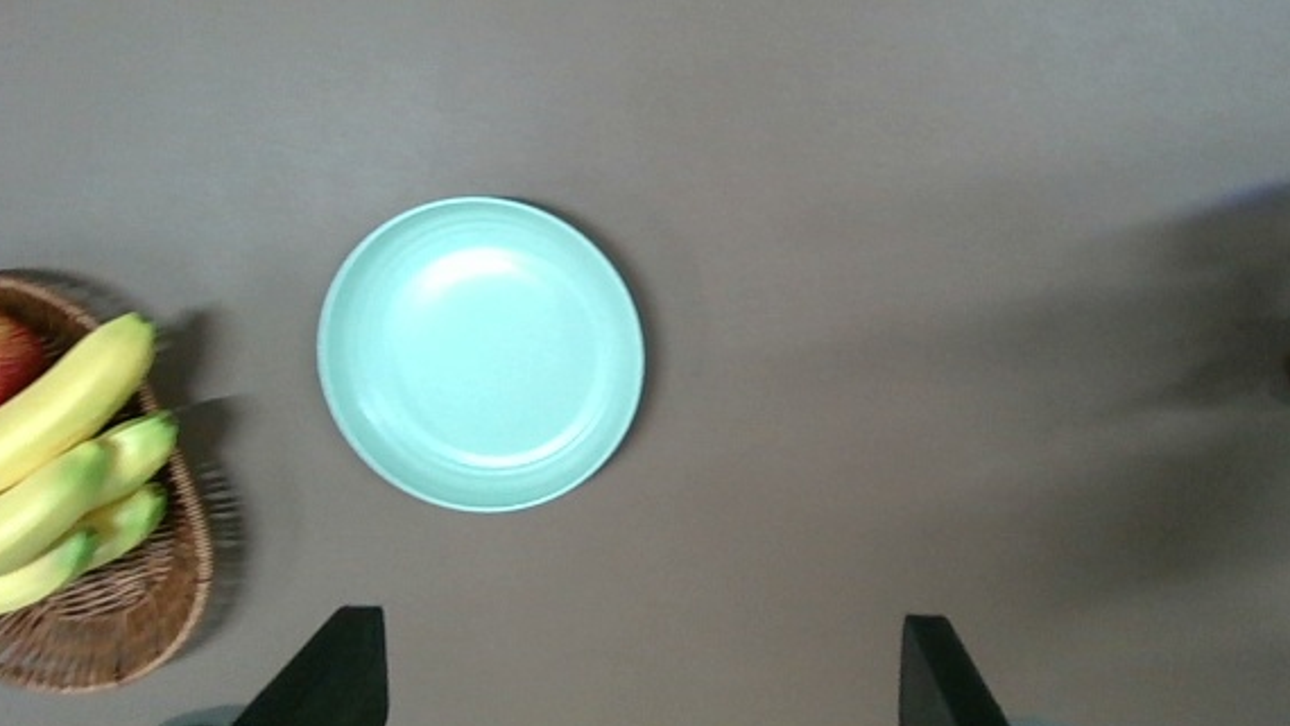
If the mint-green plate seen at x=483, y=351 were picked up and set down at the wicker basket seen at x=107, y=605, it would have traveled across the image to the left.
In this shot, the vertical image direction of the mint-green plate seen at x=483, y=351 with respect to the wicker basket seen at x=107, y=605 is up.
